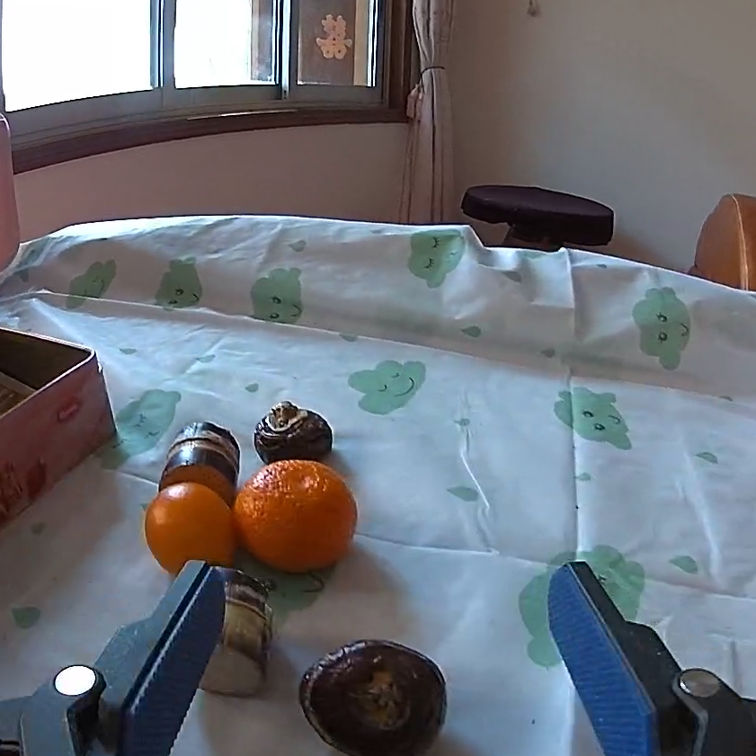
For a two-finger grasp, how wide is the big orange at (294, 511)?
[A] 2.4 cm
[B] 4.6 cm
B
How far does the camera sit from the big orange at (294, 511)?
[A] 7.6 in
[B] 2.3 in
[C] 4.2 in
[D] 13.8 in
A
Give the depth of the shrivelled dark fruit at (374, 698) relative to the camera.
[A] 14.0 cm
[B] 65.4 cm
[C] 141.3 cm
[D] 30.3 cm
A
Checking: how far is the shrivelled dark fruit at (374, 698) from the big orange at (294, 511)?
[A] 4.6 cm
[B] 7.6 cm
B
